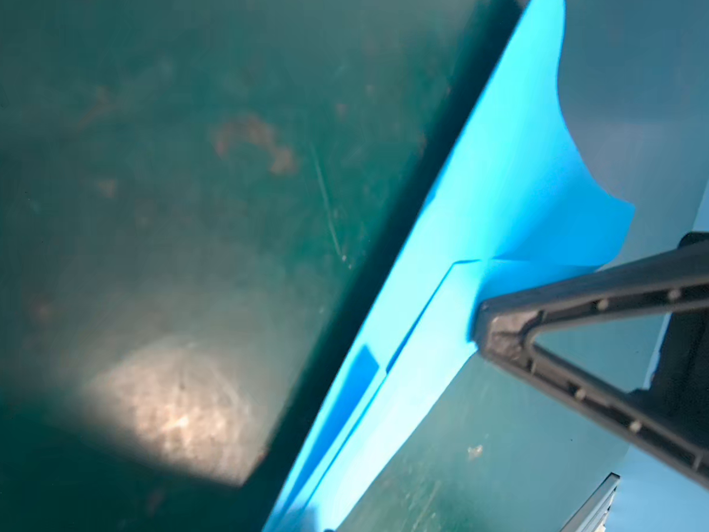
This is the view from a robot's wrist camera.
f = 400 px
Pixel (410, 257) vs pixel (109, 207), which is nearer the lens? Pixel (109, 207).
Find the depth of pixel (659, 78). 236 mm.
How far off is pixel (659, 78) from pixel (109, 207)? 280 mm.
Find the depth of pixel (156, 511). 60 mm.
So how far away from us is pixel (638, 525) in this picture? 548 mm.
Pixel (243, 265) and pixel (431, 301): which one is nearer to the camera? Pixel (243, 265).
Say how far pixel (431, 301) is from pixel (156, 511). 75 mm.
